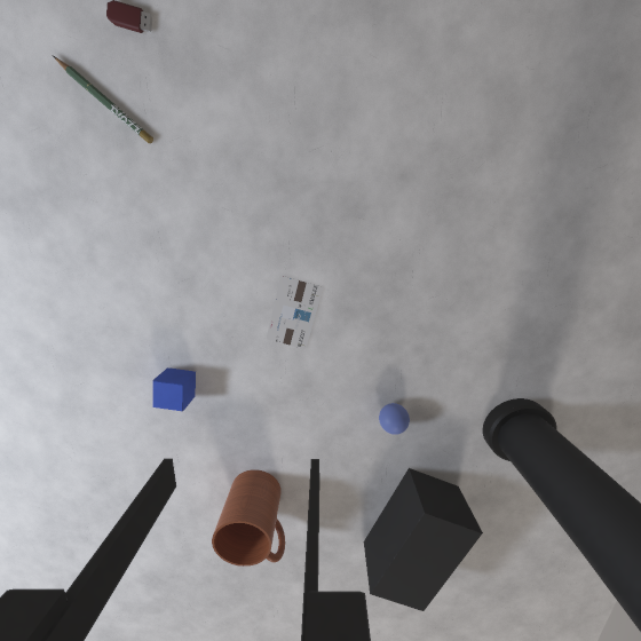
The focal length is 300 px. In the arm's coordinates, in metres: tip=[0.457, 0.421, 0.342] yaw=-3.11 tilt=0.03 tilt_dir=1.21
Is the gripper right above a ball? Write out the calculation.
Ball: pixel (394, 418)
Where the gripper would land: (300, 308)
Gap right in the picture: about 0.120 m
Gap up in the picture: about -0.134 m
Picture right, in the arm's axes = (cos(yaw), sin(yaw)) = (cos(-3.11), sin(-3.11)) = (-1.000, -0.032)
Picture up, in the arm's axes = (-sin(yaw), cos(yaw)) = (0.032, -1.000)
Move = gap right * picture right + gap up * picture up = 0.120 * (-1.000, -0.032) + (-0.134) * (0.032, -1.000) = (-0.124, 0.130) m
New position = tip + move = (0.457, 0.421) + (-0.124, 0.130) = (0.333, 0.551) m
Length of the move = sqrt((-0.124)^2 + 0.130^2) = 0.180 m
Lined up (within 0.02 m)? 0.180 >= 0.02, so no
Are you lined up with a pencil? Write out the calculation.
Pencil: pixel (105, 101)
Where the gripper would land: (300, 308)
Gap right in the picture: about -0.201 m
Gap up in the picture: about 0.225 m
Picture right, in the arm's axes = (cos(yaw), sin(yaw)) = (cos(-3.11), sin(-3.11)) = (-1.000, -0.032)
Picture up, in the arm's axes = (-sin(yaw), cos(yaw)) = (0.032, -1.000)
Move = gap right * picture right + gap up * picture up = -0.201 * (-1.000, -0.032) + 0.225 * (0.032, -1.000) = (0.208, -0.219) m
New position = tip + move = (0.457, 0.421) + (0.208, -0.219) = (0.665, 0.202) m
Length of the move = sqrt(0.208^2 + (-0.219)^2) = 0.302 m
Lined up (within 0.02 m)? 0.302 >= 0.02, so no
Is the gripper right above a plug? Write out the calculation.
Plug: pixel (128, 16)
Where the gripper would land: (300, 308)
Gap right in the picture: about -0.164 m
Gap up in the picture: about 0.296 m
Picture right, in the arm's axes = (cos(yaw), sin(yaw)) = (cos(-3.11), sin(-3.11)) = (-1.000, -0.032)
Picture up, in the arm's axes = (-sin(yaw), cos(yaw)) = (0.032, -1.000)
Move = gap right * picture right + gap up * picture up = -0.164 * (-1.000, -0.032) + 0.296 * (0.032, -1.000) = (0.173, -0.291) m
New position = tip + move = (0.457, 0.421) + (0.173, -0.291) = (0.630, 0.130) m
Length of the move = sqrt(0.173^2 + (-0.291)^2) = 0.339 m
Lined up (within 0.02 m)? 0.339 >= 0.02, so no
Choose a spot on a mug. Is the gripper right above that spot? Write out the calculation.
Mug: pixel (255, 509)
Where the gripper would land: (300, 308)
Gap right in the picture: about -0.057 m
Gap up in the picture: about -0.253 m
Picture right, in the arm's axes = (cos(yaw), sin(yaw)) = (cos(-3.11), sin(-3.11)) = (-1.000, -0.032)
Picture up, in the arm's axes = (-sin(yaw), cos(yaw)) = (0.032, -1.000)
Move = gap right * picture right + gap up * picture up = -0.057 * (-1.000, -0.032) + (-0.253) * (0.032, -1.000) = (0.049, 0.255) m
New position = tip + move = (0.457, 0.421) + (0.049, 0.255) = (0.506, 0.676) m
Length of the move = sqrt(0.049^2 + 0.255^2) = 0.260 m
Lined up (within 0.02 m)? 0.260 >= 0.02, so no
